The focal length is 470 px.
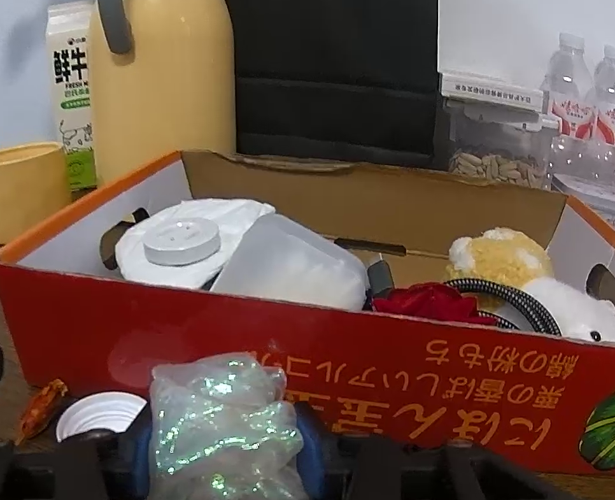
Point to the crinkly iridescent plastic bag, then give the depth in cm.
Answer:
(225,443), 10.5 cm

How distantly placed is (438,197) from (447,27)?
0.943ft

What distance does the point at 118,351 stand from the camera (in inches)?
6.89

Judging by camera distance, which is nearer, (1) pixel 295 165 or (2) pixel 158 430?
(2) pixel 158 430

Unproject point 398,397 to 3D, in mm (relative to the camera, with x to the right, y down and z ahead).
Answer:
(34, 52, 164)

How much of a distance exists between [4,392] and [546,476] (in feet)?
0.851

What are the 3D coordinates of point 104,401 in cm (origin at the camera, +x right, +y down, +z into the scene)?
(-8.3, 6.2, 17.4)

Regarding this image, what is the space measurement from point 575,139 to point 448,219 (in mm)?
248

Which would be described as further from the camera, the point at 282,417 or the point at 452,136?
the point at 452,136

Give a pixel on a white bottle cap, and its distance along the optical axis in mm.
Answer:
[97, 414], 167 mm

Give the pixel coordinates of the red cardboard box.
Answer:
(355, 370)

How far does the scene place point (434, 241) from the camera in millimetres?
374

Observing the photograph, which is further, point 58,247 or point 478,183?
point 478,183

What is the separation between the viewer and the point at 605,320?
0.208 metres

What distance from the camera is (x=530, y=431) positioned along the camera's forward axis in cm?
16.3

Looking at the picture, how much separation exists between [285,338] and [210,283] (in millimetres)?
79

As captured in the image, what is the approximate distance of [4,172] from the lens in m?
0.339

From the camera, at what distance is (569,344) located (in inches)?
5.68

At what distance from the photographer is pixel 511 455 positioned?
0.170 metres

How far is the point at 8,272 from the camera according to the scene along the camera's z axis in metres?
0.168
